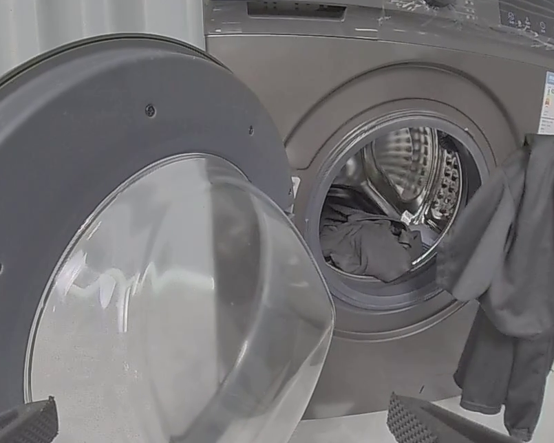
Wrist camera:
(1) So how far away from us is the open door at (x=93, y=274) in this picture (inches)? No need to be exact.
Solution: Somewhere near 7 in.
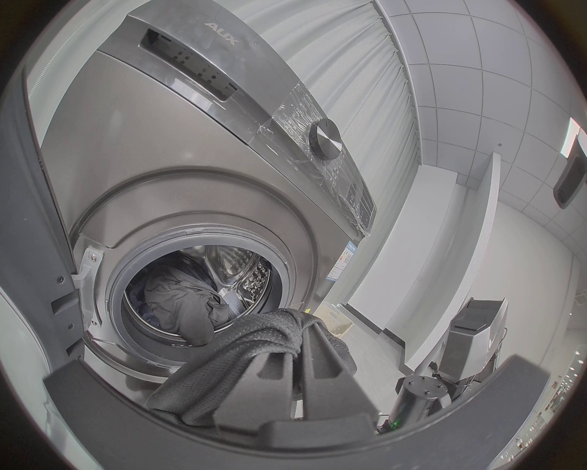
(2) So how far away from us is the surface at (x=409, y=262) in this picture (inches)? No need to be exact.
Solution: Somewhere near 79 in.
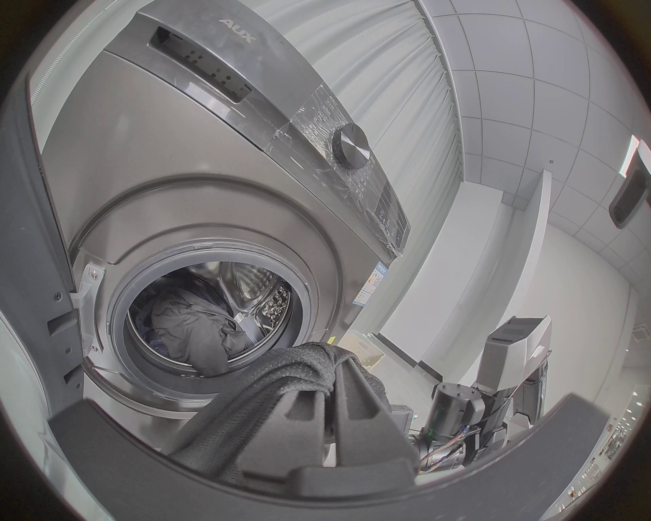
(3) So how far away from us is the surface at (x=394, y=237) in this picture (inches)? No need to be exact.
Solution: Somewhere near 14 in.
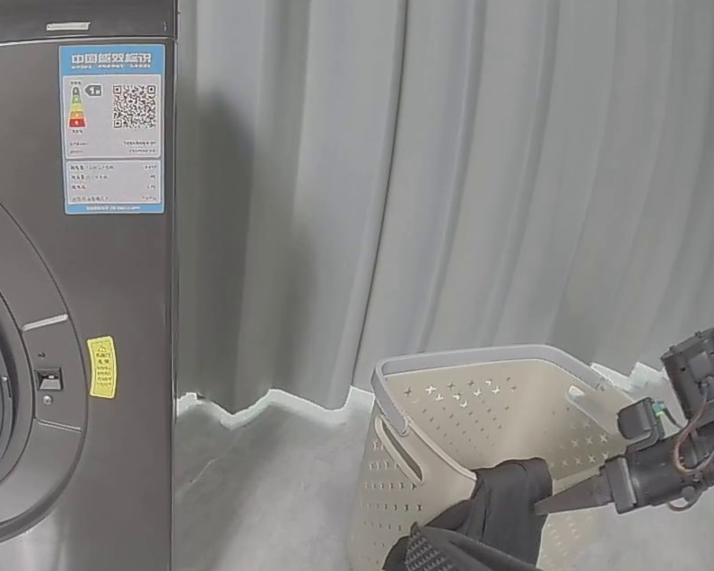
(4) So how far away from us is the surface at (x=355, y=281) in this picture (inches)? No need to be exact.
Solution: Somewhere near 39 in.
